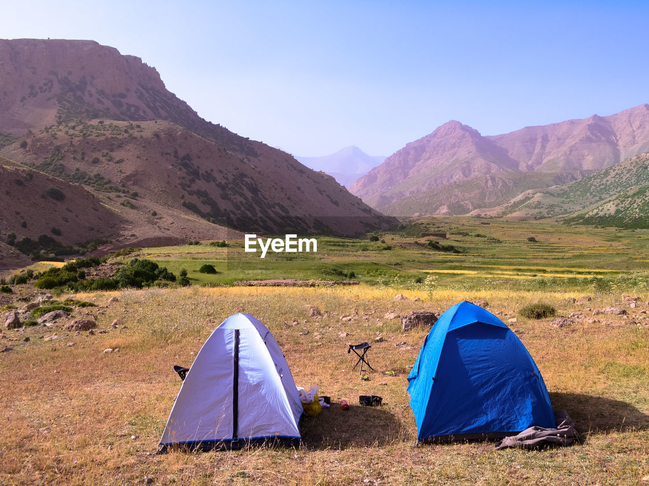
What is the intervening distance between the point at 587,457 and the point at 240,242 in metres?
64.3

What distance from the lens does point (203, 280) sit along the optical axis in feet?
124

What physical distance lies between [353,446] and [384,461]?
38.3 inches

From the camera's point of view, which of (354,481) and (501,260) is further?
(501,260)

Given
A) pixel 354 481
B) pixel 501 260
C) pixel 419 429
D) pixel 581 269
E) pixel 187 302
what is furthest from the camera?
pixel 501 260

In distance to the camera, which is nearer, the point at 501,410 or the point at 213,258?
the point at 501,410

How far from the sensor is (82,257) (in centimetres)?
5666

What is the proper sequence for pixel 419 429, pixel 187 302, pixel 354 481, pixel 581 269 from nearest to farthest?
pixel 354 481 < pixel 419 429 < pixel 187 302 < pixel 581 269

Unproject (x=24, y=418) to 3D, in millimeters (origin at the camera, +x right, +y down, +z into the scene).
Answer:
(-6470, 3797, 9751)

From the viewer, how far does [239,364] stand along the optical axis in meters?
9.27

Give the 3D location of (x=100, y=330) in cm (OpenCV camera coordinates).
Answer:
(-958, 378, 1923)

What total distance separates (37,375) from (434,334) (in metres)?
11.9

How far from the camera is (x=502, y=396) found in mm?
8894

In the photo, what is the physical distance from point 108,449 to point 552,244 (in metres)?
82.4

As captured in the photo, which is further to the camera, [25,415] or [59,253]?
[59,253]

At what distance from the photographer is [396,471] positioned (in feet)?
23.8

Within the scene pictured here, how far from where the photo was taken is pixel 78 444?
8.21 metres

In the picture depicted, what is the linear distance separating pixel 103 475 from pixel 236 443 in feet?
7.72

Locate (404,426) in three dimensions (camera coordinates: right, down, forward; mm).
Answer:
(1722, 3918, 9381)

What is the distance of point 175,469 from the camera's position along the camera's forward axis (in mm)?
7353

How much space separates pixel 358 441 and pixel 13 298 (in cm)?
2897

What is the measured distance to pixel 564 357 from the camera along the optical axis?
1338 centimetres

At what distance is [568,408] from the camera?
975cm
